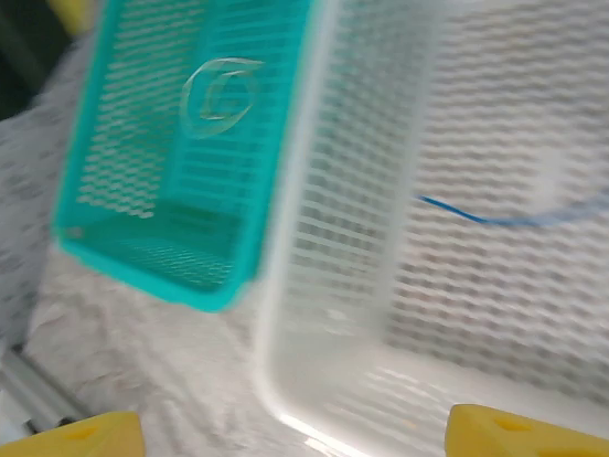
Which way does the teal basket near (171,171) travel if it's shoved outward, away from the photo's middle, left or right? Left
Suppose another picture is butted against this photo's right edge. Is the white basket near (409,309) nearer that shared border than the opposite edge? Yes
